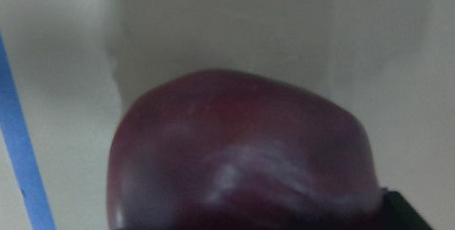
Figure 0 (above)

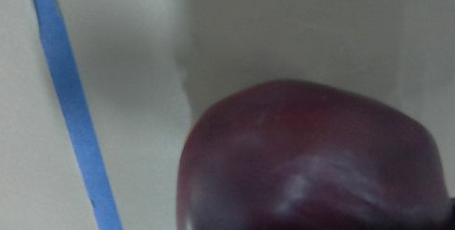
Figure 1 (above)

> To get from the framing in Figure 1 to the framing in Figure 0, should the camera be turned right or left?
Right
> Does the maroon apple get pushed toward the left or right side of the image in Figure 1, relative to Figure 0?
Right
